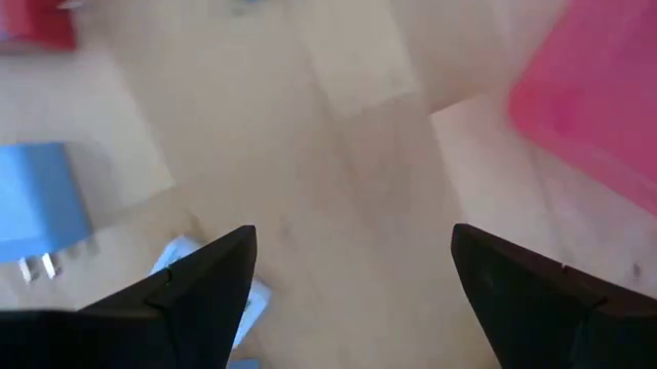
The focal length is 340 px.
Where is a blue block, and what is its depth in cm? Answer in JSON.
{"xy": [36, 209], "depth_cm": 16.1}
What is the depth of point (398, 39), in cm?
17.1
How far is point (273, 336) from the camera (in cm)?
20.2
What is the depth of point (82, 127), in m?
0.180
